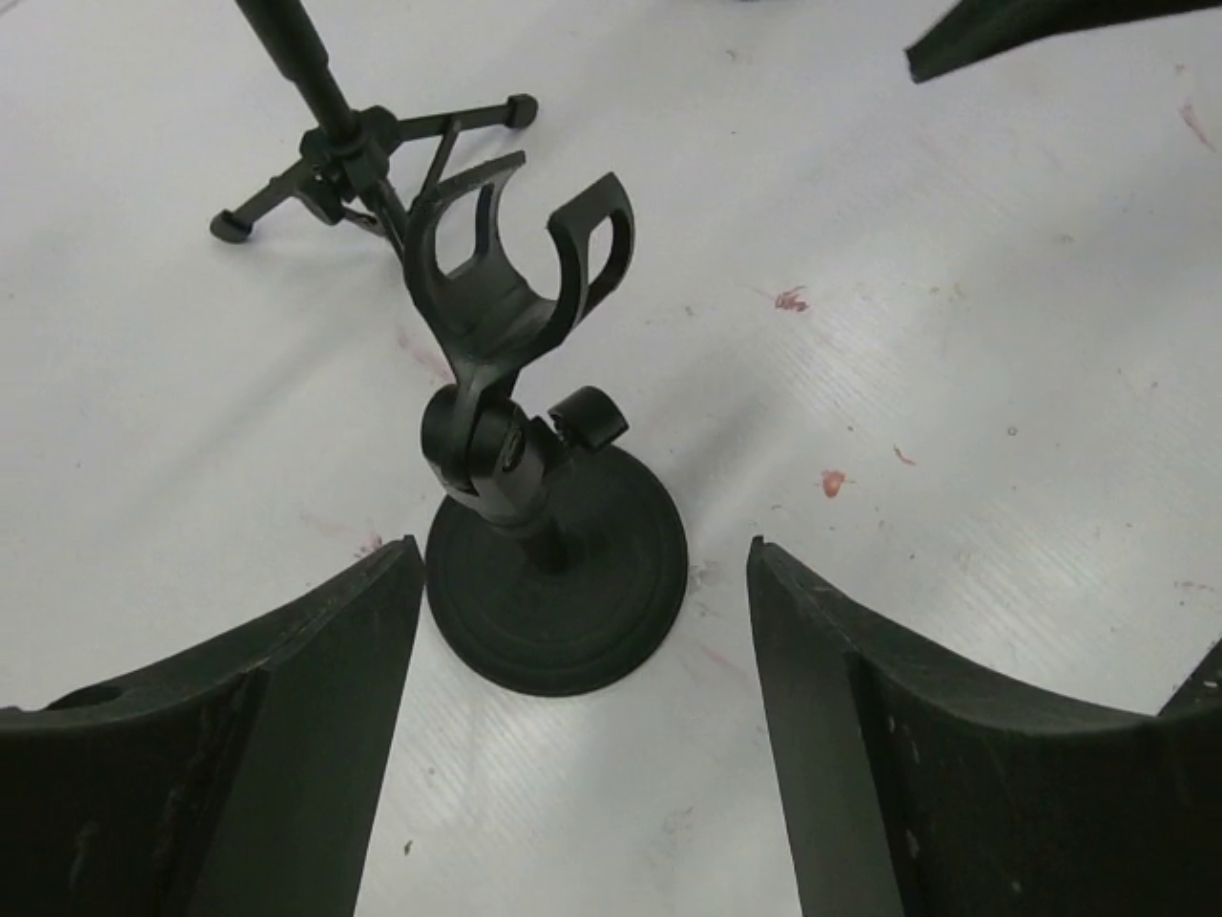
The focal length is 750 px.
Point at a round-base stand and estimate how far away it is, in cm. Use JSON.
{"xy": [545, 635], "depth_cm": 31.3}
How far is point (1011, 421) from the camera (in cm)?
34.1
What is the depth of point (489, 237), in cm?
17.5
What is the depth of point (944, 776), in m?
0.062
